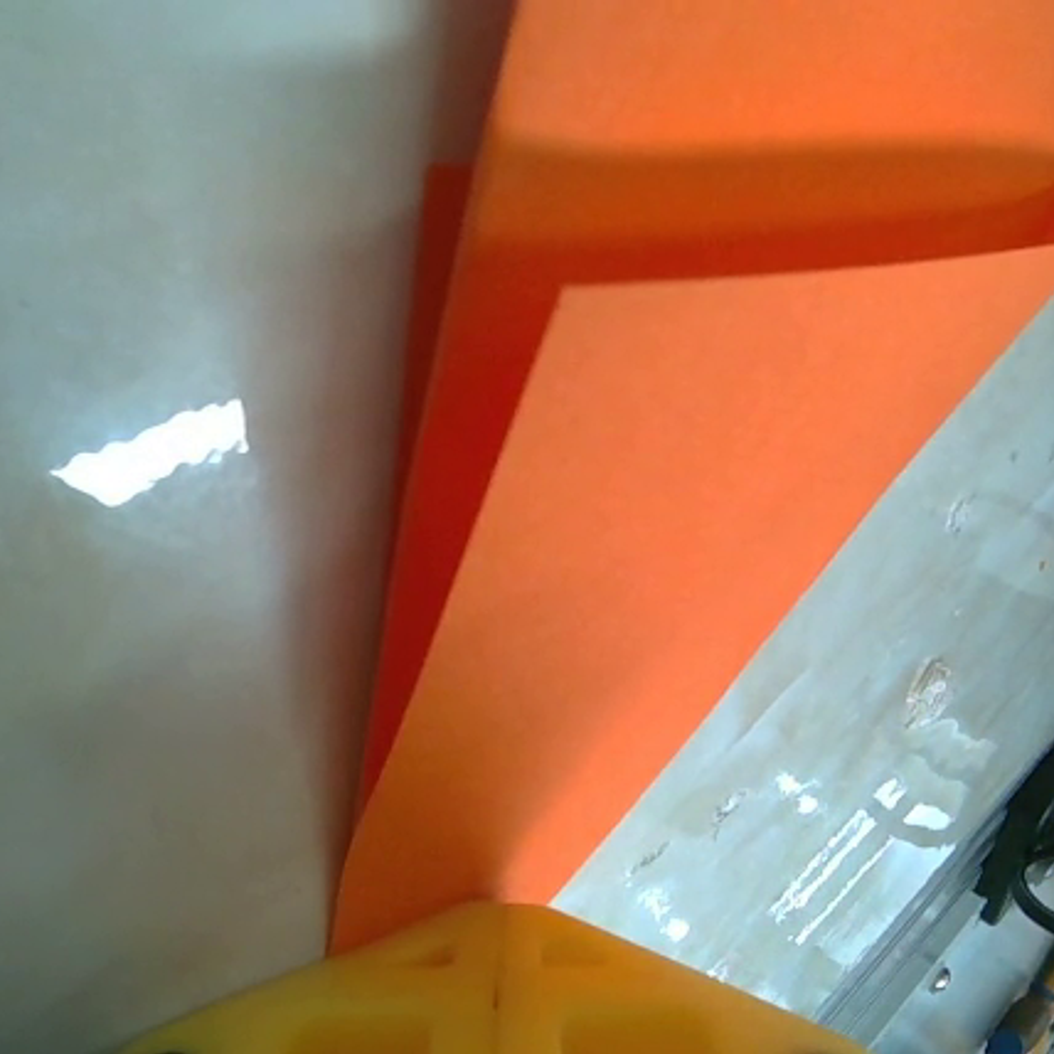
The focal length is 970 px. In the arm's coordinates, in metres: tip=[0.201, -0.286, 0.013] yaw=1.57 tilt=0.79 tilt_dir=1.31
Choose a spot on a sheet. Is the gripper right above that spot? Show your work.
Sheet: at (749, 493)
Going straight down, the gripper lands at: (481, 940)
Gap right in the picture ≈ 0.027 m
Gap up in the picture ≈ 0.041 m
Picture right, in the arm's axes = (cos(yaw), sin(yaw)) = (cos(1.57), sin(1.57)) = (0.001, 1.000)
Picture up, in the arm's axes = (-sin(yaw), cos(yaw)) = (-1.000, 0.001)
Move = gap right * picture right + gap up * picture up = 0.027 * (0.001, 1.000) + 0.041 * (-1.000, 0.001) = (-0.041, 0.027) m
New position = tip + move = (0.201, -0.286) + (-0.041, 0.027) = (0.160, -0.259) m
Distance to move = sqrt((-0.041)^2 + 0.027^2) = 0.049 m
Lined up (within 0.02 m)? 0.049 >= 0.02, so no
